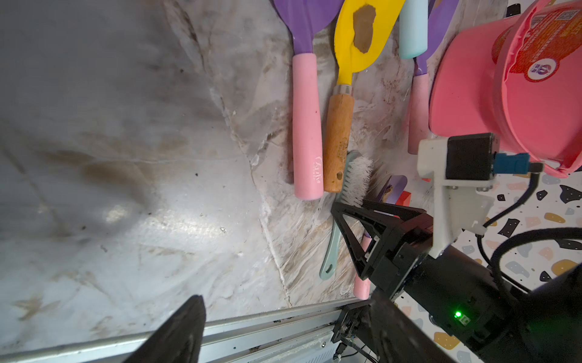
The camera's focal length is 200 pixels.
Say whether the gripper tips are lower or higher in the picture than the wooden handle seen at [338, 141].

lower

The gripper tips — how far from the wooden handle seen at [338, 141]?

13.0cm

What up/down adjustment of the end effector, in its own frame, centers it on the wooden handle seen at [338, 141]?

4.2cm up

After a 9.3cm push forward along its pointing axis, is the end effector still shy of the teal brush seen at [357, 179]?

yes

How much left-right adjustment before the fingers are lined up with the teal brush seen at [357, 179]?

8.4cm right

